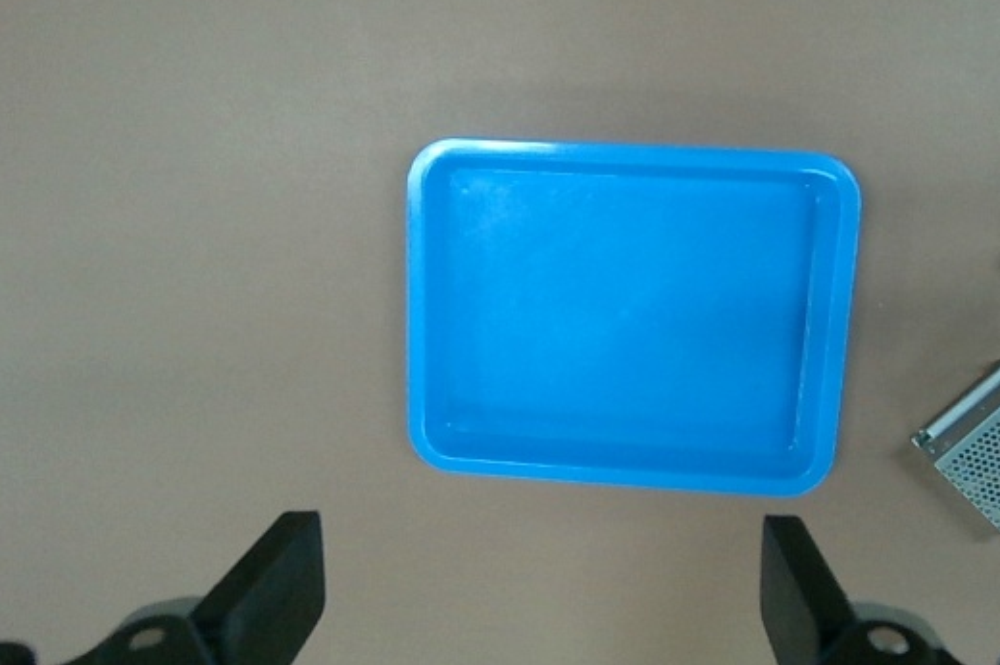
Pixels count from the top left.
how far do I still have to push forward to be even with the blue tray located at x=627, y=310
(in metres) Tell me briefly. 0.431 m or so.
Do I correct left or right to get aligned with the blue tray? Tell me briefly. Right, that's it.
